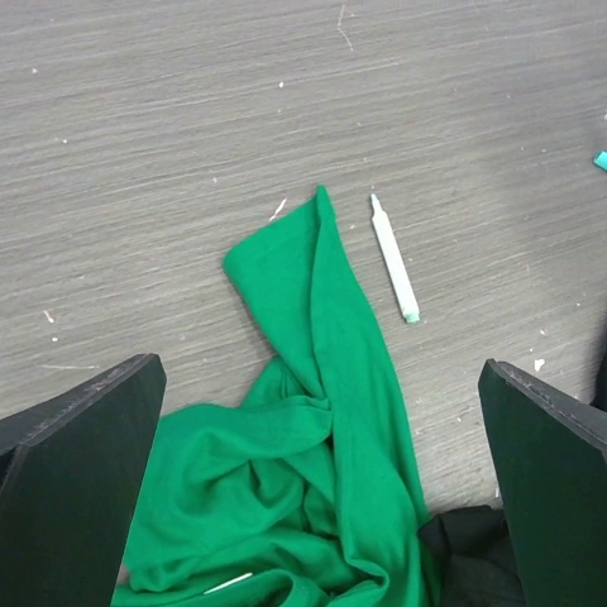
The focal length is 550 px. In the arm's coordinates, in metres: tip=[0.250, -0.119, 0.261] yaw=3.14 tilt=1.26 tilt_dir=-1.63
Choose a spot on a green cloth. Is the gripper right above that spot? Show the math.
Green cloth: pixel (281, 500)
Where the gripper would land: (268, 458)
Offset right in the image ~ 0.010 m
Offset up in the image ~ -0.023 m
Image right, in the arm's axes = (cos(yaw), sin(yaw)) = (cos(3.14), sin(3.14)) = (-1.000, 0.002)
Image up, in the arm's axes = (-sin(yaw), cos(yaw)) = (-0.002, -1.000)
Move = offset right * image right + offset up * image up = 0.010 * (-1.000, 0.002) + (-0.023) * (-0.002, -1.000) = (-0.010, 0.023) m
New position = tip + move = (0.250, -0.119) + (-0.010, 0.023) = (0.240, -0.096) m
Distance to move = sqrt((-0.010)**2 + 0.023**2) = 0.025 m
Lined up (within 0.02 m)? 0.025 >= 0.02, so no
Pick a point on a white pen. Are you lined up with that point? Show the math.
White pen: pixel (381, 224)
Where the gripper would land: (268, 458)
Offset right in the image ~ 0.086 m
Offset up in the image ~ 0.189 m
Image right, in the arm's axes = (cos(yaw), sin(yaw)) = (cos(3.14), sin(3.14)) = (-1.000, 0.002)
Image up, in the arm's axes = (-sin(yaw), cos(yaw)) = (-0.002, -1.000)
Move = offset right * image right + offset up * image up = 0.086 * (-1.000, 0.002) + 0.189 * (-0.002, -1.000) = (-0.086, -0.189) m
New position = tip + move = (0.250, -0.119) + (-0.086, -0.189) = (0.164, -0.308) m
Distance to move = sqrt((-0.086)**2 + (-0.189)**2) = 0.208 m
Lined up (within 0.02 m)? 0.208 >= 0.02, so no
